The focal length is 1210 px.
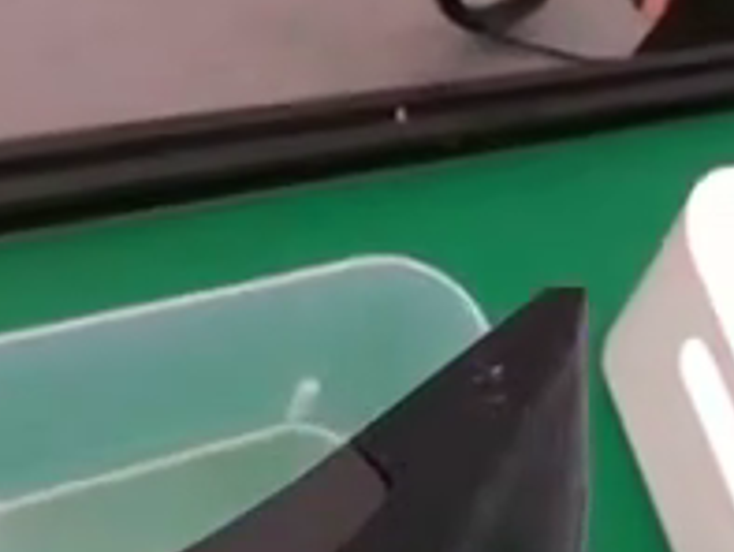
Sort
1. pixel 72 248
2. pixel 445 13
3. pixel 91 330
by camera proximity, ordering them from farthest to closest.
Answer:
pixel 445 13, pixel 72 248, pixel 91 330

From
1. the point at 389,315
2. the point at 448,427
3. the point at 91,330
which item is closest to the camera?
the point at 448,427

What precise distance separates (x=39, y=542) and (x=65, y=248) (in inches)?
3.18

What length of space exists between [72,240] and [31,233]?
1.1 cm

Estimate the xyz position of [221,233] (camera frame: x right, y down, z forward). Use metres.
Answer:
(-0.040, -0.013, 0.374)

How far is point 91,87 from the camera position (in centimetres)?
135.8

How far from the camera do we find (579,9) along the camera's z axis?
5.203 ft

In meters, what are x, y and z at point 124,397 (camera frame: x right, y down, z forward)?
(-0.054, 0.027, 0.306)

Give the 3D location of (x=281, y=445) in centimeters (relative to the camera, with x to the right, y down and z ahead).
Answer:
(-2.1, 4.5, 34.8)

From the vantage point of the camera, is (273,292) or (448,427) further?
(273,292)

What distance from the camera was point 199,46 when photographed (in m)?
1.413

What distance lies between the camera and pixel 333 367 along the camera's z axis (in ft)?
1.070

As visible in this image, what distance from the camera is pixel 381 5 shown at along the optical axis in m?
1.510

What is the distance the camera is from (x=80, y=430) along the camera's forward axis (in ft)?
1.029

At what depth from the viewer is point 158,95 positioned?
1373 millimetres

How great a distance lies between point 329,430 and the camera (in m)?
0.352

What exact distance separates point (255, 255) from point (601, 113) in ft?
0.426

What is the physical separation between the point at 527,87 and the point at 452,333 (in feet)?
0.466

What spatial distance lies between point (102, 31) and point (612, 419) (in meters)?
1.123

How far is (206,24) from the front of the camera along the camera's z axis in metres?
1.430

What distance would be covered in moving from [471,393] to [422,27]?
145.6cm

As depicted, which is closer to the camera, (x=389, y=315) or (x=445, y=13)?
(x=389, y=315)
